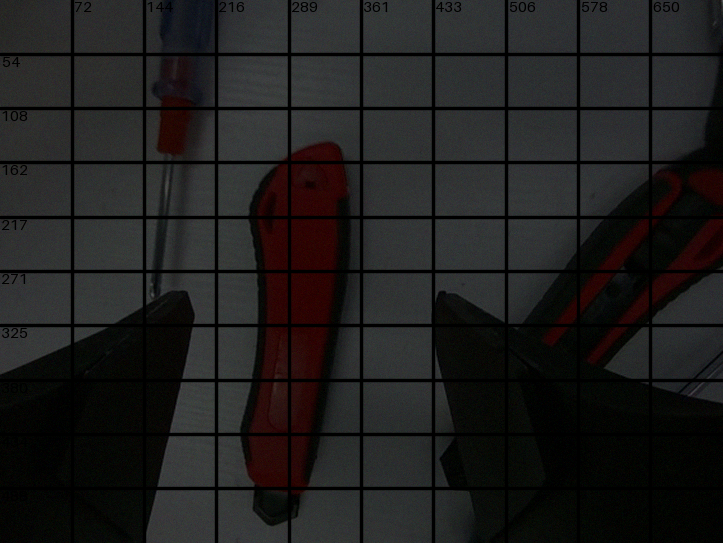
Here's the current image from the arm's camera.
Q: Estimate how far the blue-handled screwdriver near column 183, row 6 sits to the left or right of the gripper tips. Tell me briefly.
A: Around 51 millimeters to the left.
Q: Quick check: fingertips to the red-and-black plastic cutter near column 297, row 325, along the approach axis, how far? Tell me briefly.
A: 20 millimeters.
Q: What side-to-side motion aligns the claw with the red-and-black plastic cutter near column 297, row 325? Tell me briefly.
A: Looks like 5 millimeters to the left.
